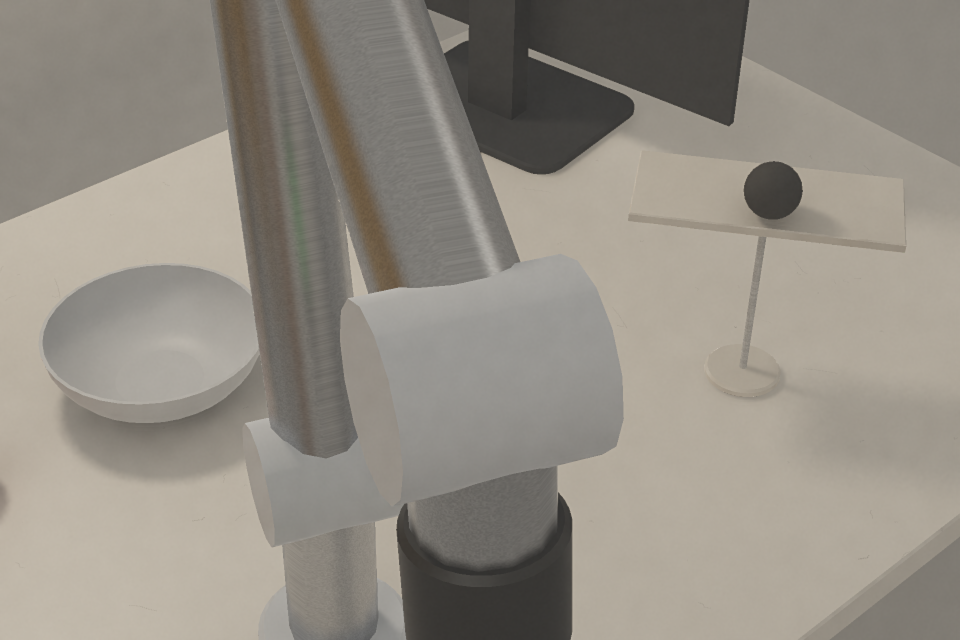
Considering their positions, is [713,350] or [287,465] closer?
[287,465]

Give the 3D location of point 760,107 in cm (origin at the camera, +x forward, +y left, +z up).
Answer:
(167.8, -28.7, 21.7)

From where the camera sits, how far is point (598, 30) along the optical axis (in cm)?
154.0

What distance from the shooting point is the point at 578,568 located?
1180 millimetres

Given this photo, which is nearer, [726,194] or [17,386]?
[726,194]

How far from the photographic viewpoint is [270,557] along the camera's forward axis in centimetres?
118.4

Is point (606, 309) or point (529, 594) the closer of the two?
point (529, 594)

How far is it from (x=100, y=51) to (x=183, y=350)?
49.2cm

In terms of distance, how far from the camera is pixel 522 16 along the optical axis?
5.157ft

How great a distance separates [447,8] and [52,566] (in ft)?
2.41

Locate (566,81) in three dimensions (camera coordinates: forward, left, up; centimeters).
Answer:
(169.3, -8.9, 24.6)

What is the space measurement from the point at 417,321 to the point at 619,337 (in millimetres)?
826

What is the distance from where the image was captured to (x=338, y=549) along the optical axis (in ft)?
3.31

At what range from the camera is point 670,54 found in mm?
1500

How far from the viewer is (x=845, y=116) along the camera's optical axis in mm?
1667

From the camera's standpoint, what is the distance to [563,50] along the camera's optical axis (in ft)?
5.18

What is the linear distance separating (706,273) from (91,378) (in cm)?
53.9

